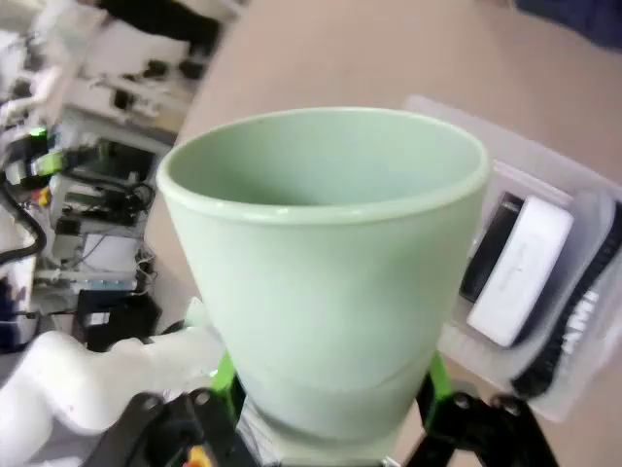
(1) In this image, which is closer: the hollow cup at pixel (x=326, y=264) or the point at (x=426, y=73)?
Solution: The hollow cup at pixel (x=326, y=264).
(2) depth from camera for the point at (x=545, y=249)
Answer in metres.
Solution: About 0.256 metres.
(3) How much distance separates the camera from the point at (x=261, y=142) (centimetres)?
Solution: About 12.3 centimetres.
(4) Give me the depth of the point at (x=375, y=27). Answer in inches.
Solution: About 17.4 inches.
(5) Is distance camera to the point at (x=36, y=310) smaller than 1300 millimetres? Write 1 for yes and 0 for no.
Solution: 0
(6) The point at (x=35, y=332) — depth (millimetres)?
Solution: About 2016 millimetres.
